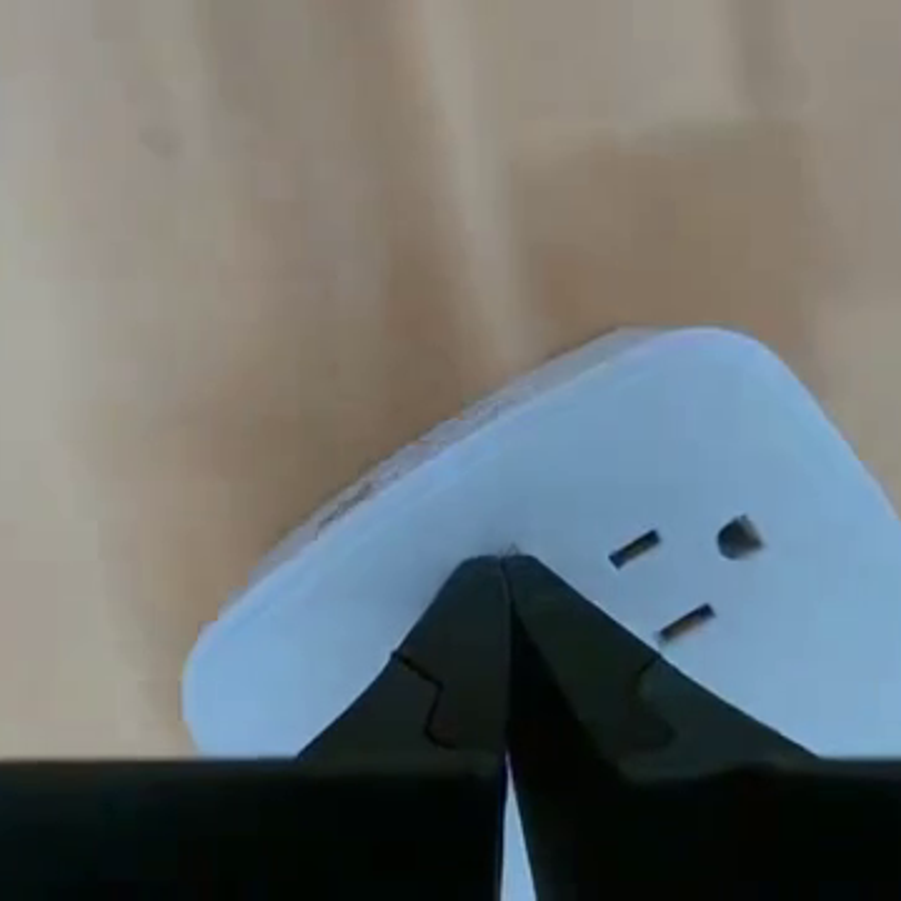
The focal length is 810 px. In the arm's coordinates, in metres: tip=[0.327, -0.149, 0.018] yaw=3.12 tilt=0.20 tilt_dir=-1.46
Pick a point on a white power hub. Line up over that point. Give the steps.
White power hub: pixel (444, 489)
Where the gripper would land: (485, 522)
Offset right in the image: about -0.007 m
Offset up in the image: about 0.014 m
Image right, in the arm's axes = (cos(yaw), sin(yaw)) = (cos(3.12), sin(3.12)) = (-1.000, 0.022)
Image up, in the arm's axes = (-sin(yaw), cos(yaw)) = (-0.022, -1.000)
Move = offset right * image right + offset up * image up = -0.007 * (-1.000, 0.022) + 0.014 * (-0.022, -1.000) = (0.007, -0.014) m
Target = tip + move = (0.327, -0.149) + (0.007, -0.014) = (0.334, -0.163) m
Distance to move = sqrt(0.007^2 + (-0.014)^2) = 0.016 m
Lined up before the move (within 0.02 m)? 0.016 < 0.02, so yes
